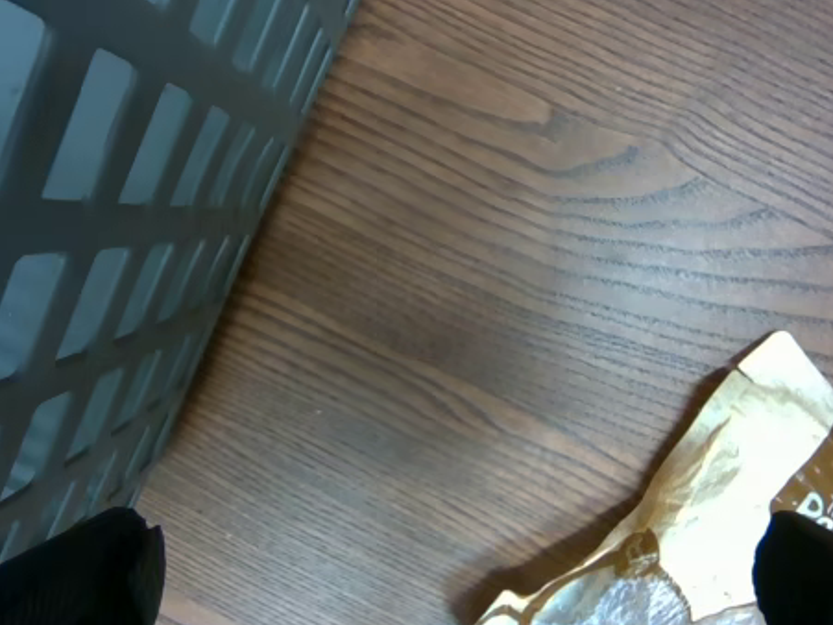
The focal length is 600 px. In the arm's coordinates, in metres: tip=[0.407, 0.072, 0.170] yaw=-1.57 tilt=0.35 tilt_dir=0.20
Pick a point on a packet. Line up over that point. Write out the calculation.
Packet: at (778, 452)
Going straight down, the gripper lands at: (463, 362)
Gap right in the picture ≈ 0.128 m
Gap up in the picture ≈ -0.029 m
Picture right, in the arm's axes = (cos(yaw), sin(yaw)) = (cos(-1.57), sin(-1.57)) = (0.001, -1.000)
Picture up, in the arm's axes = (-sin(yaw), cos(yaw)) = (1.000, 0.001)
Move = gap right * picture right + gap up * picture up = 0.128 * (0.001, -1.000) + (-0.029) * (1.000, 0.001) = (-0.029, -0.128) m
New position = tip + move = (0.407, 0.072) + (-0.029, -0.128) = (0.378, -0.056) m
Distance to move = sqrt((-0.029)^2 + (-0.128)^2) = 0.131 m
Lined up before the move (within 0.02 m)? 0.131 >= 0.02, so no
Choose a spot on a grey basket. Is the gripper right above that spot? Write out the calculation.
Grey basket: at (72, 126)
Going straight down, the gripper lands at: (463, 362)
Gap right in the picture ≈ -0.059 m
Gap up in the picture ≈ 0.065 m
Picture right, in the arm's axes = (cos(yaw), sin(yaw)) = (cos(-1.57), sin(-1.57)) = (0.001, -1.000)
Picture up, in the arm's axes = (-sin(yaw), cos(yaw)) = (1.000, 0.001)
Move = gap right * picture right + gap up * picture up = -0.059 * (0.001, -1.000) + 0.065 * (1.000, 0.001) = (0.065, 0.059) m
New position = tip + move = (0.407, 0.072) + (0.065, 0.059) = (0.472, 0.131) m
Distance to move = sqrt(0.065^2 + 0.059^2) = 0.088 m
Lined up (within 0.02 m)? 0.088 >= 0.02, so no
